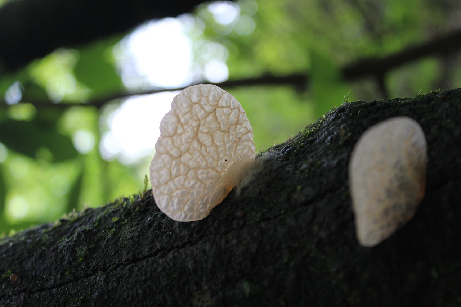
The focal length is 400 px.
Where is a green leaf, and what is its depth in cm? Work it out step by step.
Pixel: (326, 84)
Edges: (322, 54), (329, 109)
Size in the image = √((329 - 322)² + (109 - 54)²) = 55 px
Real size ≈ 8.0 cm
Distance = focal length × real size / size in the image = 400 × 8.0 / 55 = 58.2 cm
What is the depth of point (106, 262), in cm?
24.0
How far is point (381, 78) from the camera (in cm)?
57.1
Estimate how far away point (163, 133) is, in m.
0.22
